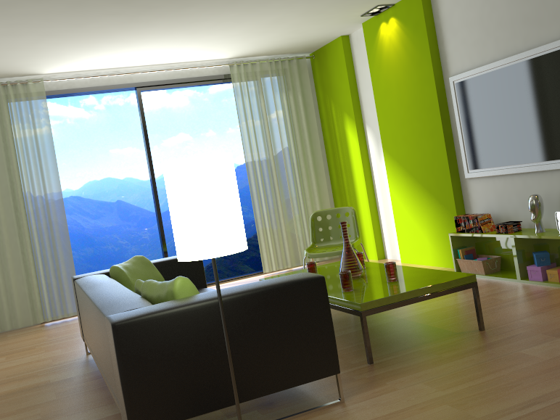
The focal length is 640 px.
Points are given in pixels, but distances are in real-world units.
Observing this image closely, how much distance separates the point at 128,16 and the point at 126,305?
9.77ft

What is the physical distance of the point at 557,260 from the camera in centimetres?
501

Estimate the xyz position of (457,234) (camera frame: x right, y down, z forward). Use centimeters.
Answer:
(157, 22, 571)

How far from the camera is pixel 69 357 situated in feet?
16.8

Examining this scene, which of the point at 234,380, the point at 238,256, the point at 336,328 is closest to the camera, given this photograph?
the point at 234,380

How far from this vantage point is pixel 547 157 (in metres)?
4.91

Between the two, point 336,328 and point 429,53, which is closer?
point 336,328

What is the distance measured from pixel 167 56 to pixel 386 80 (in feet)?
7.84

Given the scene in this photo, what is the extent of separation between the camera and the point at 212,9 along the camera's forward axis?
213 inches

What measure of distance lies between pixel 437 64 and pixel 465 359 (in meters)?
3.31

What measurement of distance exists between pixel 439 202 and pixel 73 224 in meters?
8.87

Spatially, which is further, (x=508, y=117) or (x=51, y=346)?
(x=51, y=346)

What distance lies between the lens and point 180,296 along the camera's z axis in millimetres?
3085

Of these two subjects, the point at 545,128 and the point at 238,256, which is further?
the point at 238,256

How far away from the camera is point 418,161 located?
638 centimetres

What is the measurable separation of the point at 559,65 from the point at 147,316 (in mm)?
3542

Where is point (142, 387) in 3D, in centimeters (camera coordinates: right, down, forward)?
(-58, 75, 275)

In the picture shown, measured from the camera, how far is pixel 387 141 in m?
6.83

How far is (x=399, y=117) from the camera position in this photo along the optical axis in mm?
6549

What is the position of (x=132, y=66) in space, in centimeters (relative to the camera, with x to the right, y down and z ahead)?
(-166, -161, 718)

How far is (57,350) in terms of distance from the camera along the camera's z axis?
543 centimetres

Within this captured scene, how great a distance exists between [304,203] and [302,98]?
131cm

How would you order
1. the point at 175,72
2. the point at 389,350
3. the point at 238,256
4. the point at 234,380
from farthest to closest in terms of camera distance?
the point at 238,256, the point at 175,72, the point at 389,350, the point at 234,380
